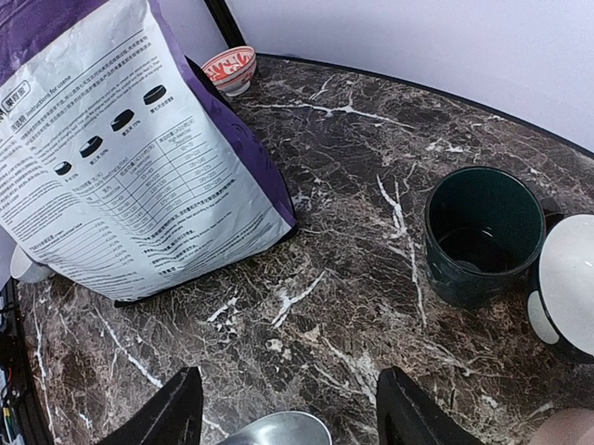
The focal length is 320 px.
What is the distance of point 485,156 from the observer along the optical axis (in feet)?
0.997

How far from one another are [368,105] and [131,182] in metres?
0.326

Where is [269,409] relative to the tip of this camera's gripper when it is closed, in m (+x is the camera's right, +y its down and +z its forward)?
(-0.016, 0.109, 0.149)

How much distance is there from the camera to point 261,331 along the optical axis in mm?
286

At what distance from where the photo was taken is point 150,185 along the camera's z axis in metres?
0.219

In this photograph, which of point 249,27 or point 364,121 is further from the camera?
point 249,27

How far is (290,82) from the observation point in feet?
1.643

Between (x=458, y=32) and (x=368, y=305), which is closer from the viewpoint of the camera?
(x=368, y=305)

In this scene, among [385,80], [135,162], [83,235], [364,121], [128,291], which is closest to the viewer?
[135,162]

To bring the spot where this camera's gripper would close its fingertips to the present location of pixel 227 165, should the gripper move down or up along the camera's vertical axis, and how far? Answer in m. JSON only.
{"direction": "up", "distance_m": 0.094}

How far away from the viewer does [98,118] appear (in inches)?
6.88

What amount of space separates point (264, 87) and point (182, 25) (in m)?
0.266

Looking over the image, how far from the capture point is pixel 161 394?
0.240 feet

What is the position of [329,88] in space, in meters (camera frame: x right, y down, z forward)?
(0.064, -0.207, 0.456)

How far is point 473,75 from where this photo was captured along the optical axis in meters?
0.340

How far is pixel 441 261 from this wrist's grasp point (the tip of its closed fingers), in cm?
14.0

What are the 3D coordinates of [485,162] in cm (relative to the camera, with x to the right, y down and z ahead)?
(21.7, -6.7, 30.0)

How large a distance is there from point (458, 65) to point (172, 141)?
14.55 inches

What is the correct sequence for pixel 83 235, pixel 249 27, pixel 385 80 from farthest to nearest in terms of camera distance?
pixel 249 27, pixel 385 80, pixel 83 235

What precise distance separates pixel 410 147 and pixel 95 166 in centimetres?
32.0

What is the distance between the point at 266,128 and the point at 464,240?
313 millimetres

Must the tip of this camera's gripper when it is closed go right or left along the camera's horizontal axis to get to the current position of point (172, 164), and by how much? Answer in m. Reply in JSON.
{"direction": "left", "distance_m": 0.083}

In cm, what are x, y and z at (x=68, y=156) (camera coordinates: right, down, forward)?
(-14.9, -4.6, 17.8)

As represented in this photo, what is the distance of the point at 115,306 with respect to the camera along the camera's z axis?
1.167ft

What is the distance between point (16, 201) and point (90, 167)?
0.101 metres

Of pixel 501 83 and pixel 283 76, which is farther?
pixel 283 76

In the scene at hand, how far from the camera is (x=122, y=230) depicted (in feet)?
0.764
